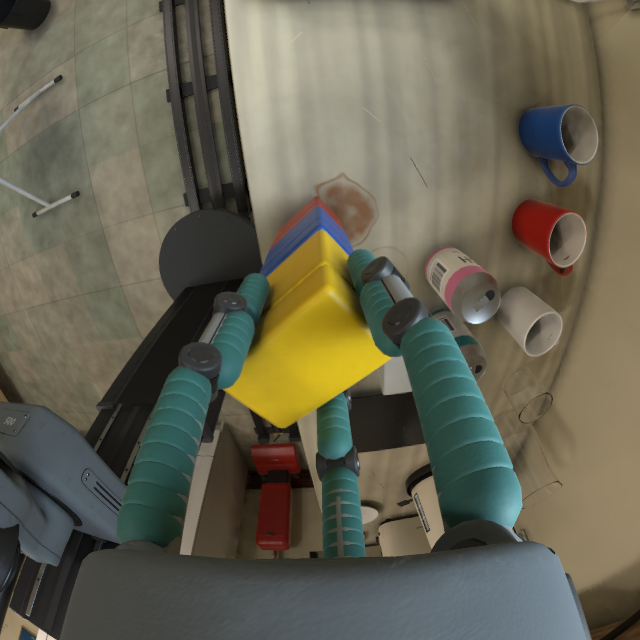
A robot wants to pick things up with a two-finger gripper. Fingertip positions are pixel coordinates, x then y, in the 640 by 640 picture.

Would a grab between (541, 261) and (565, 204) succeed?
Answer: Yes

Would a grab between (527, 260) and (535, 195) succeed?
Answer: No

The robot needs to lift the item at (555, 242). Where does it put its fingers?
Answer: [[544, 262], [564, 204]]

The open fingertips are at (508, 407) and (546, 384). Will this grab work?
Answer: Yes

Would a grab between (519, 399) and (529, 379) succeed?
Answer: No

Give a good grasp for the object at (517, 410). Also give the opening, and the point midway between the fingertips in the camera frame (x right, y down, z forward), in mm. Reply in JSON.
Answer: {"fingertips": [[507, 404], [543, 377]], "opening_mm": 87, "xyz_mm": [388, 134, 482]}

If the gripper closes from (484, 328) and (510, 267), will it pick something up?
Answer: No

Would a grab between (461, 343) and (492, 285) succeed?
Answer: No

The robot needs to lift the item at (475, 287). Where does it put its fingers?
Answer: [[444, 316], [491, 264]]

